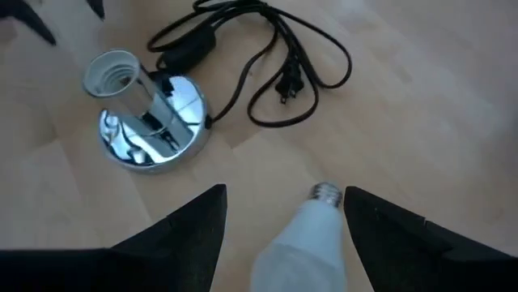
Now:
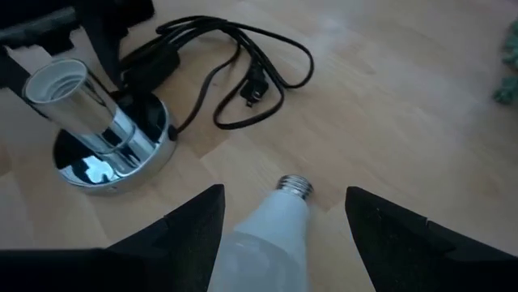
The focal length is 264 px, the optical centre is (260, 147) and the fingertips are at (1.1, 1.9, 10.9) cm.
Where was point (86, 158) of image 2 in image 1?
[128, 138]
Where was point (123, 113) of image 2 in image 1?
[162, 98]
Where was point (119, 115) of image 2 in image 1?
[158, 99]
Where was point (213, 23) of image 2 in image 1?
[254, 5]
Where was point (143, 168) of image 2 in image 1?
[182, 154]
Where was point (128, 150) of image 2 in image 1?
[168, 135]
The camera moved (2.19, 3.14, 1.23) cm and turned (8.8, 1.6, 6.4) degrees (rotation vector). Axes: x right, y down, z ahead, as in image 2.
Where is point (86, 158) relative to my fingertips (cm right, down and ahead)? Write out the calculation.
Same point in image 1: (128, 138)
Lens distortion: small
With the camera's turn undone = (128, 138) rotated by (-8.8, -1.6, -6.4) degrees = (119, 194)
Disparity in y = 194 - 158 = 36 px
Pixels from centre = 194 - 147 = 47 px
Depth = (focal length * move down - pixels from centre * move ahead) / disparity = (264 * 3.14 - 47 * 1.23) / 36 = (828.96 - 57.81) / 36 = 771.15 / 36 = 21.4 cm
Right of the camera: about -14.3 cm
Down from the camera: about 0.9 cm
From the fingertips = (right, down, depth) - fingertips = (-14.3, 0.9, 21.4) - (1.1, 1.9, 10.9) = (-15.4, -1.0, 10.5) cm
Between the fingers? no
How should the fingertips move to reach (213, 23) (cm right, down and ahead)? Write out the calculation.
Same point in image 1: (254, 5)
Lens distortion: small
With the camera's turn undone = (254, 5) rotated by (-8.8, -1.6, -6.4) degrees = (235, 55)
Disparity in y = 55 - 23 = 32 px
Pixels from centre = 55 - 147 = -92 px
Depth = (focal length * move down - pixels from centre * move ahead) / disparity = (264 * 3.14 - (-92) * 1.23) / 32 = (828.96 - (-113.16)) / 32 = 942.12 / 32 = 29.4 cm
Right of the camera = (x - centre x) * depth / focal length = (213 - 260) * 29.4 / 264 = -5.2 cm
Down from the camera = (y - centre y) * depth / focal length = (23 - 147) * 29.4 / 264 = -13.8 cm
From the fingertips = (right, down, depth) - fingertips = (-5.2, -13.8, 29.4) - (1.1, 1.9, 10.9) = (-6.3, -15.7, 18.5) cm
Between the fingers? no
